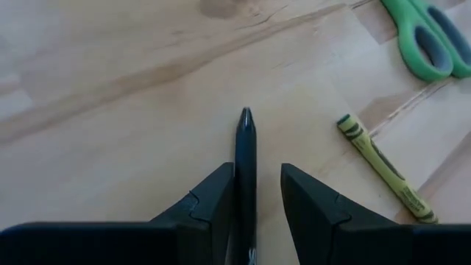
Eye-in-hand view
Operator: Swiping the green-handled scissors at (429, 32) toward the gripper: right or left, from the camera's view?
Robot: Left
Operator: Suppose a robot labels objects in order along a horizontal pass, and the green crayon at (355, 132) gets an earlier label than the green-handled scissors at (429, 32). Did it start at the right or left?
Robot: Left
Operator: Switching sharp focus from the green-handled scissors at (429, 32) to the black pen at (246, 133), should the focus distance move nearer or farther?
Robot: Nearer
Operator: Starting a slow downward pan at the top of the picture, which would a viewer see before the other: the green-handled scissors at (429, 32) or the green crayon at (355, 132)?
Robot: The green-handled scissors
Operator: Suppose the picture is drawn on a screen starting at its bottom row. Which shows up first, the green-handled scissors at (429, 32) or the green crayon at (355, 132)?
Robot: The green crayon
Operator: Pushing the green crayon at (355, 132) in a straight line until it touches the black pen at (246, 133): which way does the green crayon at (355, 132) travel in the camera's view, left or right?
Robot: Left
